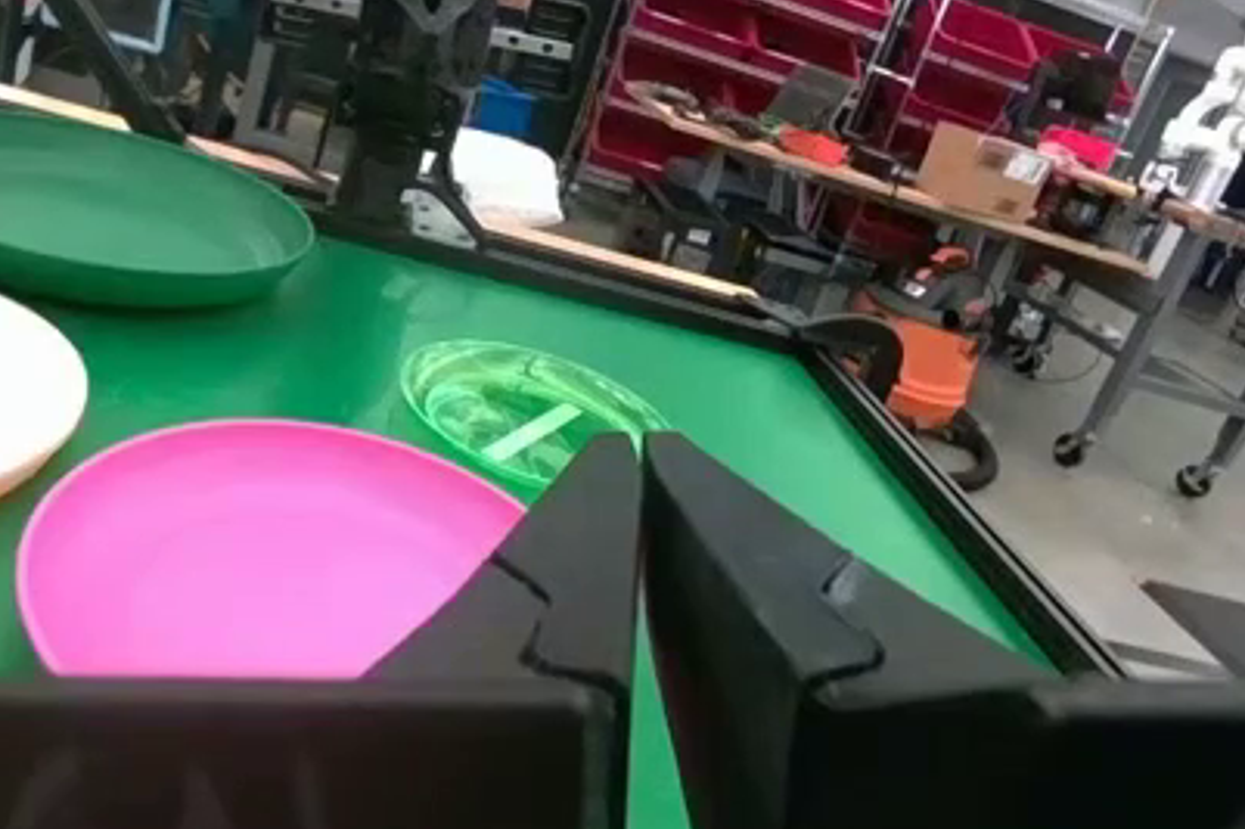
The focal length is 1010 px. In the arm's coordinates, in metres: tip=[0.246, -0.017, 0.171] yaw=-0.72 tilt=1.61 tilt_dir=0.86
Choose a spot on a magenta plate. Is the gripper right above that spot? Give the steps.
Magenta plate: pixel (253, 548)
Spot straight below the gripper: below the image
Offset right in the image ≈ -0.066 m
Offset up in the image ≈ 0.224 m
Image right, in the arm's axes = (cos(yaw), sin(yaw)) = (cos(-0.72), sin(-0.72)) = (0.752, -0.659)
Image up, in the arm's axes = (-sin(yaw), cos(yaw)) = (0.659, 0.752)
Move = offset right × image right + offset up × image up = -0.066 × (0.752, -0.659) + 0.224 × (0.659, 0.752) = (0.098, 0.212) m
New position = tip + move = (0.246, -0.017) + (0.098, 0.212) = (0.344, 0.195) m
Length of the move = √(0.098² + 0.212²) = 0.234 m
Lined up (within 0.02 m)? 0.234 ≥ 0.02, so no
